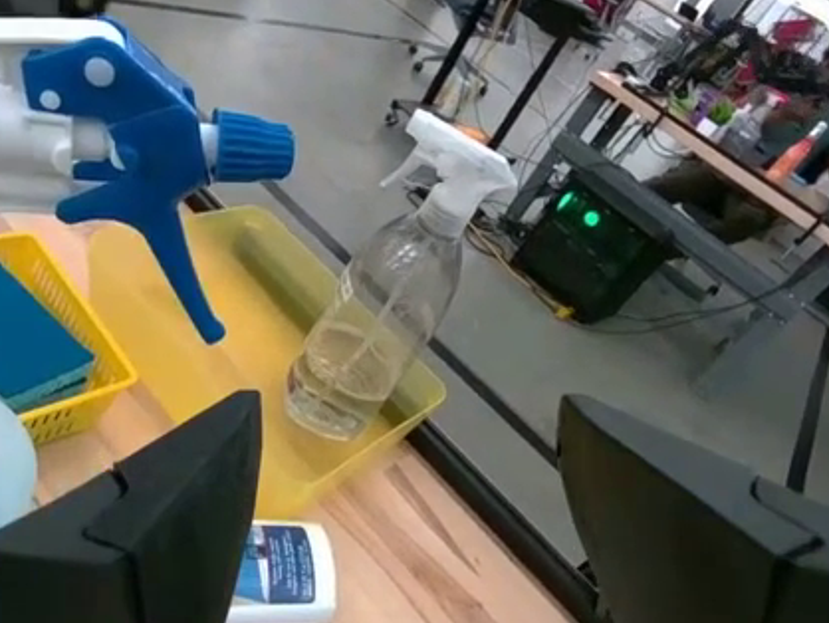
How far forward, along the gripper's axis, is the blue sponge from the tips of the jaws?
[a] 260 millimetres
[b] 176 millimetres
[a] 260 millimetres

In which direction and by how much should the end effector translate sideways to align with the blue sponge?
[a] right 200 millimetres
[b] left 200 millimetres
[b] left 200 millimetres

